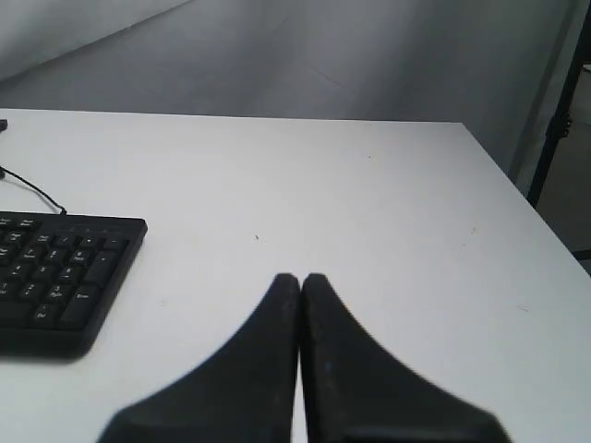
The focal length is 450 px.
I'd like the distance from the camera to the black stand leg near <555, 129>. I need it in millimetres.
858
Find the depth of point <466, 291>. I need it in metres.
0.376
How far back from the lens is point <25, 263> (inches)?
13.7
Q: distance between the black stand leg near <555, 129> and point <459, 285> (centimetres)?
62.7
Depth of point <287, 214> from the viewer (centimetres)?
45.6
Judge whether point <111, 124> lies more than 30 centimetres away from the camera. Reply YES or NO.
YES.
